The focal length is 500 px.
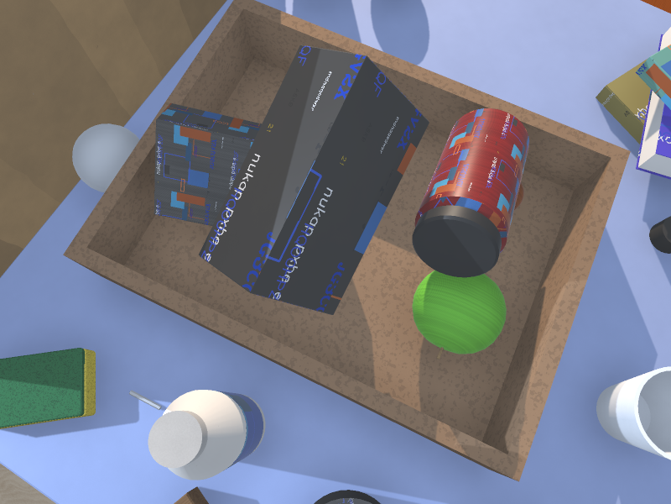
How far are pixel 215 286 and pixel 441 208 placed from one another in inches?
9.19

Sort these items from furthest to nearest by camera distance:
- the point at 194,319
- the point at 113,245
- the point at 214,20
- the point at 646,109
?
the point at 214,20
the point at 646,109
the point at 113,245
the point at 194,319

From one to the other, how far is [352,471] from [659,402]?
0.904ft

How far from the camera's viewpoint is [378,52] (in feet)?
1.556

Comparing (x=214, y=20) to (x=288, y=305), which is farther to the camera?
(x=214, y=20)

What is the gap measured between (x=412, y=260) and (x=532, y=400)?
0.168 m

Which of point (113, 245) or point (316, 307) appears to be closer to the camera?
point (316, 307)

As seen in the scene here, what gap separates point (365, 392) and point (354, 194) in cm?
15.2

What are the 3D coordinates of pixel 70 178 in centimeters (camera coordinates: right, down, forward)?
(-34.0, -9.4, 63.8)

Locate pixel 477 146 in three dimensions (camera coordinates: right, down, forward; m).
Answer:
(0.115, -0.085, 0.402)

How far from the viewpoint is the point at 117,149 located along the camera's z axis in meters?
0.457

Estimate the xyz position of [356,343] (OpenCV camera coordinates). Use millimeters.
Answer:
(20, 86, 465)

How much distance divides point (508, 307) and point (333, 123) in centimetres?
26.8

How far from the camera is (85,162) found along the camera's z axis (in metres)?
0.454

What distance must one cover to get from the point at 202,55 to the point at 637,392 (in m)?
0.471

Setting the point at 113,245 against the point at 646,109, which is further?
the point at 646,109

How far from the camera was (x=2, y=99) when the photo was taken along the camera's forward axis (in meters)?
0.496

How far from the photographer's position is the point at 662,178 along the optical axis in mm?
521

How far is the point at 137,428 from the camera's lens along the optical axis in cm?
44.4

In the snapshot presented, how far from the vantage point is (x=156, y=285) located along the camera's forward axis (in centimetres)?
40.6

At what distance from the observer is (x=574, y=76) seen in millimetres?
557

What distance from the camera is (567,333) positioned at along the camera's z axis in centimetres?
39.7

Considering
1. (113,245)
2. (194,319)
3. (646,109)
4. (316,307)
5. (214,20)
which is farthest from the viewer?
(214,20)
